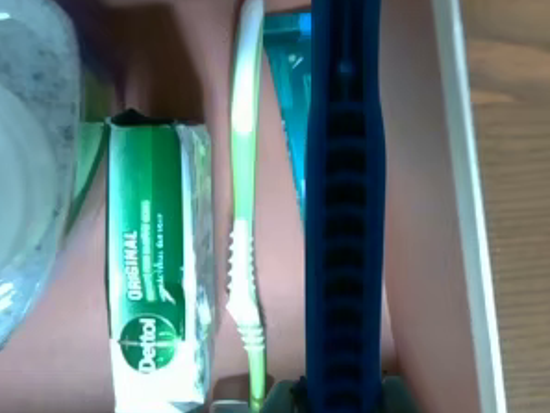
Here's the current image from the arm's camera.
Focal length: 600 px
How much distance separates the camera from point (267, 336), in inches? About 9.4 in.
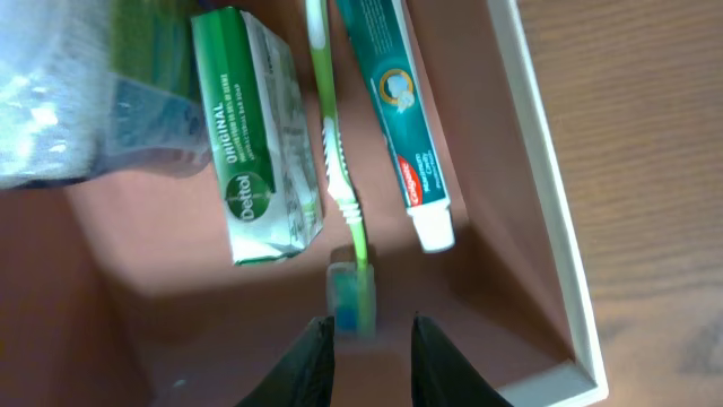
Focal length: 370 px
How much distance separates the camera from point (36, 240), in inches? About 6.0 in.
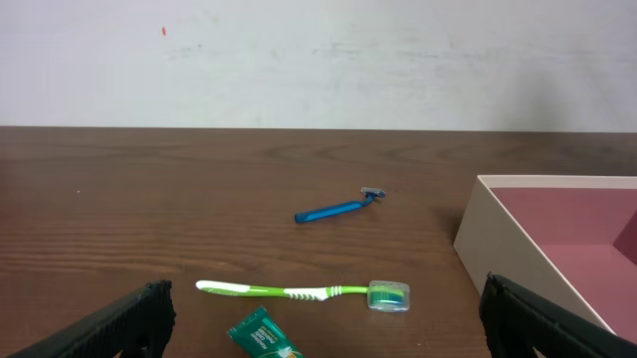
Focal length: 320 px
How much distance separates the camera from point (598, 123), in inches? About 25.5 in.
